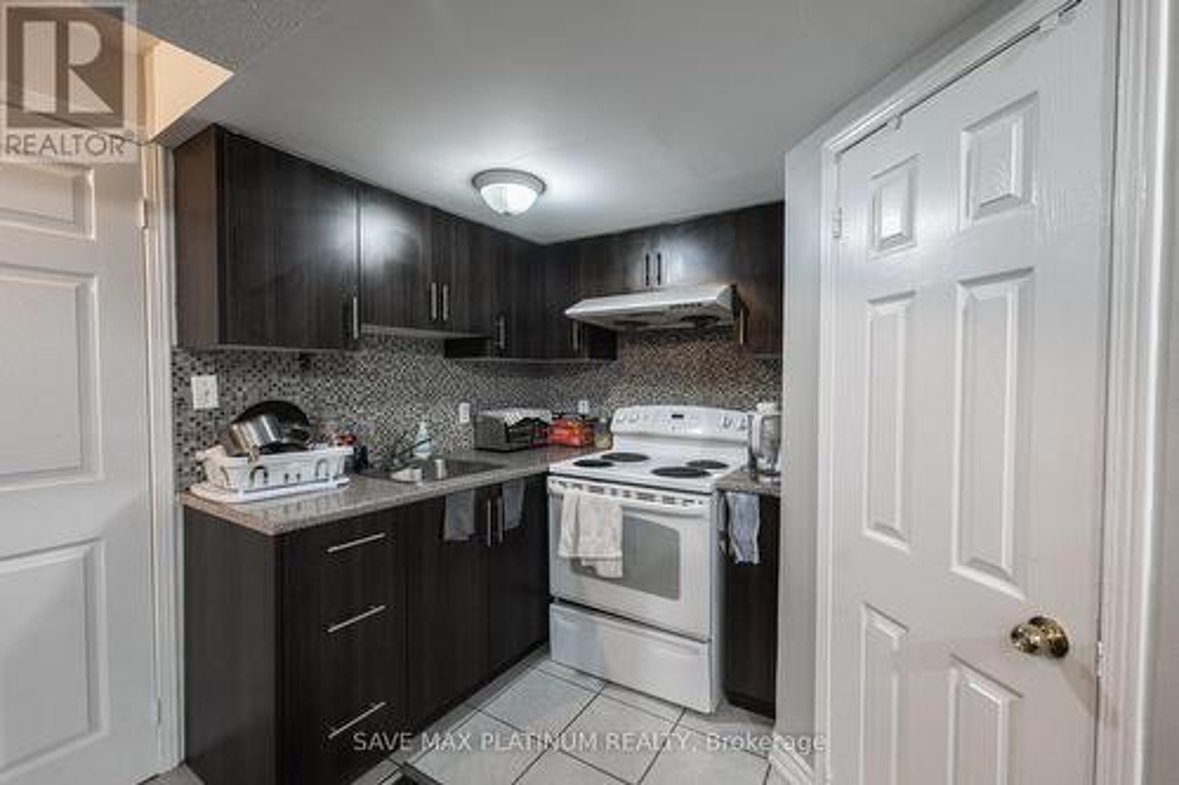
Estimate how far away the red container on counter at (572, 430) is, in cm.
300.4
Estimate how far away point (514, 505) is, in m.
2.18
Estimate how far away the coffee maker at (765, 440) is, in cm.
207.4
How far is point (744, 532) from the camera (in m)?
1.87
